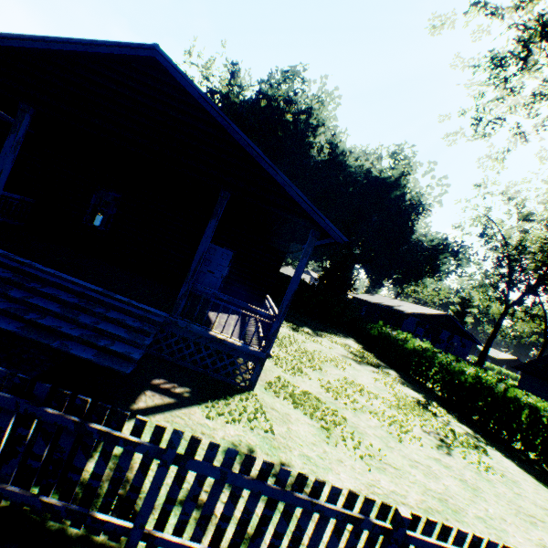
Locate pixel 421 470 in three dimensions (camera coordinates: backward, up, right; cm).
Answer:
(-719, -478, 359)

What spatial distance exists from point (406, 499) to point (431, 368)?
571 inches

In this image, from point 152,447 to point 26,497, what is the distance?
4.03 ft

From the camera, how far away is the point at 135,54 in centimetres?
642

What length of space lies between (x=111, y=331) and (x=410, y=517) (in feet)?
19.6

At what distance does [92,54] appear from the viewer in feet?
21.0

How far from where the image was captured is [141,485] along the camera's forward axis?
9.47 feet

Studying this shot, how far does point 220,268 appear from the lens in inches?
483

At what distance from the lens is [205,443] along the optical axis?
493 cm

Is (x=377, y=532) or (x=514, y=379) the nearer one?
(x=377, y=532)

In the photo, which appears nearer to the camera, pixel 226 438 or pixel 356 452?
pixel 226 438

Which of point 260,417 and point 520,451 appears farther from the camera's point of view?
point 520,451

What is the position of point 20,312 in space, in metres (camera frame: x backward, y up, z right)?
(-5.88, -0.78, -5.11)

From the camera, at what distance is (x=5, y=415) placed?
2740 mm

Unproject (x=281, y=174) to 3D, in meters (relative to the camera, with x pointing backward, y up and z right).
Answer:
(-6.76, 2.31, 0.18)

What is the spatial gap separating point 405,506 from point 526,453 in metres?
11.0

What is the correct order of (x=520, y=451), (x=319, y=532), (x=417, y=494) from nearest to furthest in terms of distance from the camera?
(x=319, y=532)
(x=417, y=494)
(x=520, y=451)

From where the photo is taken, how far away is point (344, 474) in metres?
5.72

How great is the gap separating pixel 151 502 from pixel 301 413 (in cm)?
532

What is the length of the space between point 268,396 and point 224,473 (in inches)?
197

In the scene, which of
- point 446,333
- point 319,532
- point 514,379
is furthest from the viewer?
point 514,379

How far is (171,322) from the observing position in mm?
7357

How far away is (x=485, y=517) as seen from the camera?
6305 millimetres
